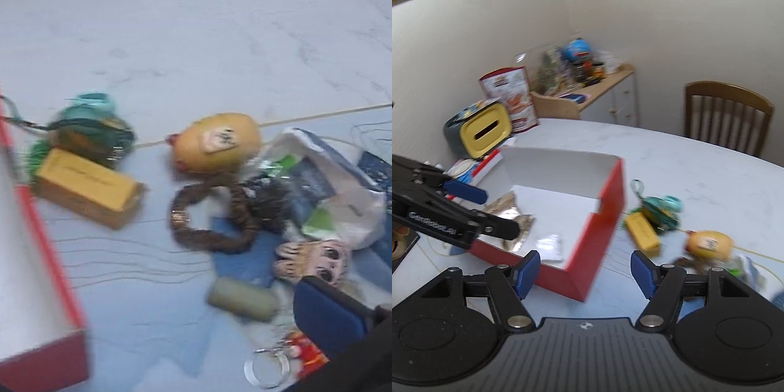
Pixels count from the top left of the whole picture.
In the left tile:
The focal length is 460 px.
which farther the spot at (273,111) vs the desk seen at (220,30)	the desk seen at (220,30)
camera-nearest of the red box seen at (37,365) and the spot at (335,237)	the red box seen at (37,365)
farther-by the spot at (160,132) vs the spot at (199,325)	9.8cm
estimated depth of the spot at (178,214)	35.2cm
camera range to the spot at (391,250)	38.4cm
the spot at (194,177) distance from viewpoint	38.9cm
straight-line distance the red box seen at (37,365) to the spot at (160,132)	25.8cm
